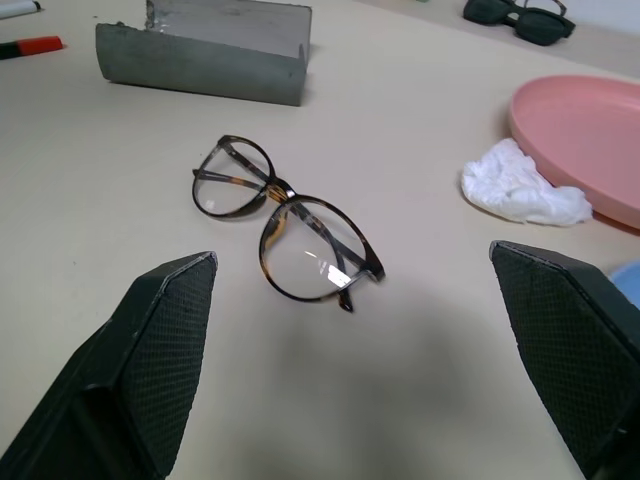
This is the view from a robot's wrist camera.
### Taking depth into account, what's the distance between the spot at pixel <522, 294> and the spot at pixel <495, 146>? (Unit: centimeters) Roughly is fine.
22 cm

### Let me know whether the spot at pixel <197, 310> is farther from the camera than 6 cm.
Yep

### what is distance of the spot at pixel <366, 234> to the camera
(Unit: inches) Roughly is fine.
8 in

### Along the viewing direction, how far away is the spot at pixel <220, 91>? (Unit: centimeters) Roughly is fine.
30 cm

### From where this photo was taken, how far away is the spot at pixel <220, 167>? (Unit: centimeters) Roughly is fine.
24 cm

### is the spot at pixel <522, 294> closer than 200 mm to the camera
Yep

